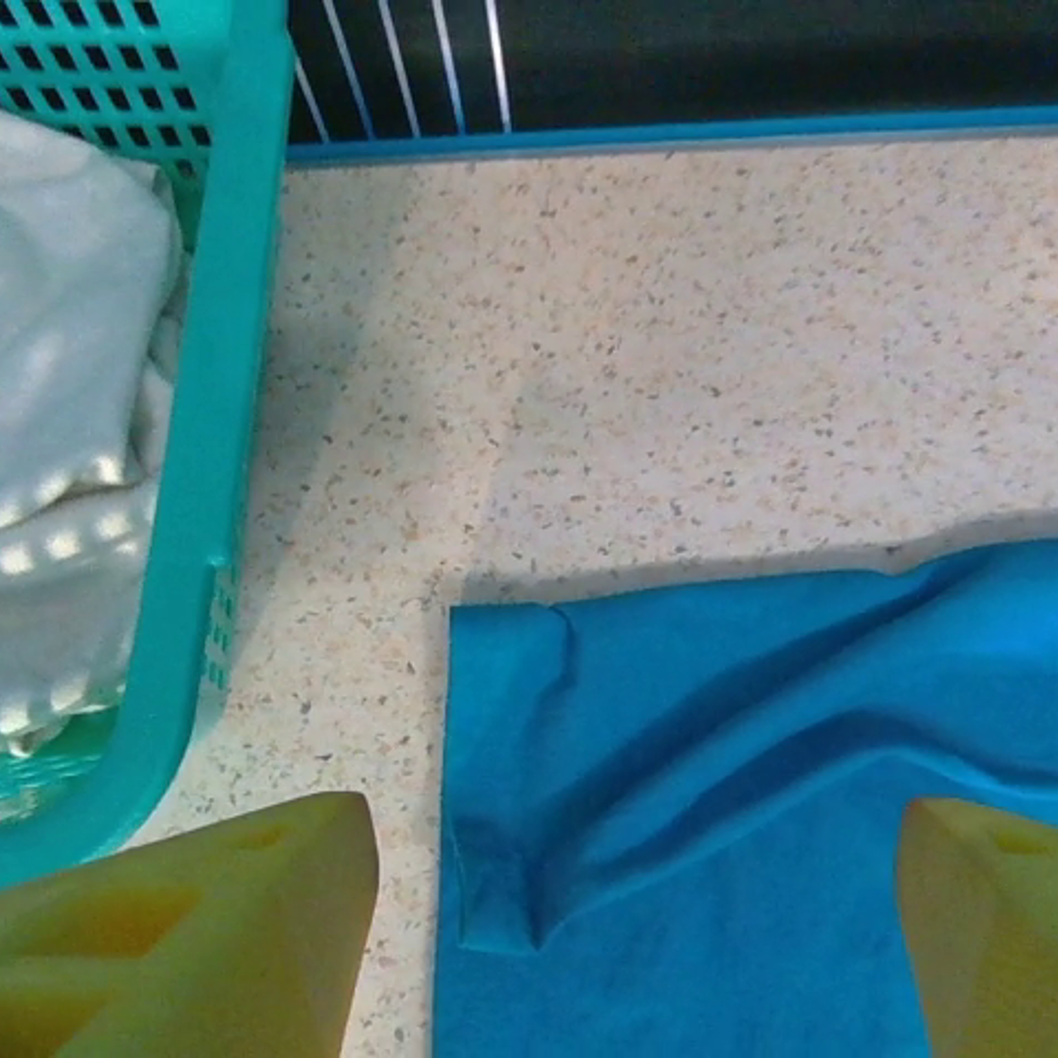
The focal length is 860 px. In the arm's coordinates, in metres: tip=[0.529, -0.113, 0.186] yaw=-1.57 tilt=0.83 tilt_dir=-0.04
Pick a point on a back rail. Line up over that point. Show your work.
Back rail: at (796, 122)
Where the gripper would land: (607, 844)
Offset right in the image ≈ 0.072 m
Offset up in the image ≈ 0.275 m
Image right, in the arm's axes = (cos(yaw), sin(yaw)) = (cos(-1.57), sin(-1.57)) = (0.001, -1.000)
Image up, in the arm's axes = (-sin(yaw), cos(yaw)) = (1.000, 0.001)
Move = offset right × image right + offset up × image up = 0.072 × (0.001, -1.000) + 0.275 × (1.000, 0.001) = (0.275, -0.072) m
Target = tip + move = (0.529, -0.113) + (0.275, -0.072) = (0.804, -0.185) m
Length of the move = √(0.275² + (-0.072)²) = 0.284 m
Lined up before the move (within 0.02 m)? 0.284 ≥ 0.02, so no
